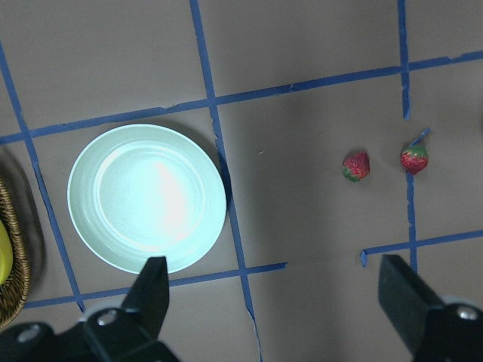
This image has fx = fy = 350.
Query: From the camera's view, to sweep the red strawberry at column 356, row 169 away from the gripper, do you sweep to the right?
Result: yes
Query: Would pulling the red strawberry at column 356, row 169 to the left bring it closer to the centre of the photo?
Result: yes
